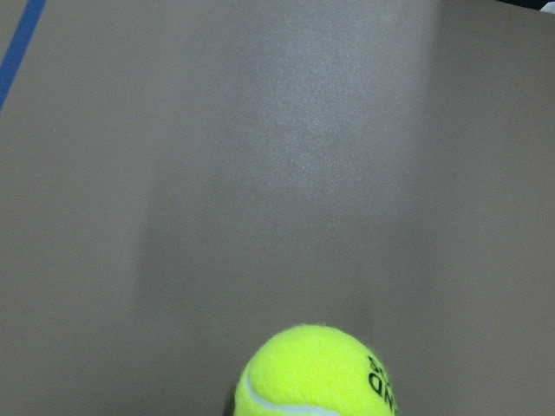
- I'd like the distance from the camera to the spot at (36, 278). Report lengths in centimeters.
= 20.8
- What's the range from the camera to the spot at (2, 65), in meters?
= 0.228
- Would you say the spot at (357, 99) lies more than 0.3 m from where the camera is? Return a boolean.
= false
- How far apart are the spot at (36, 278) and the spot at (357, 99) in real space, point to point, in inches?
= 8.0
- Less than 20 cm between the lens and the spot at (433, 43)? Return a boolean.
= false
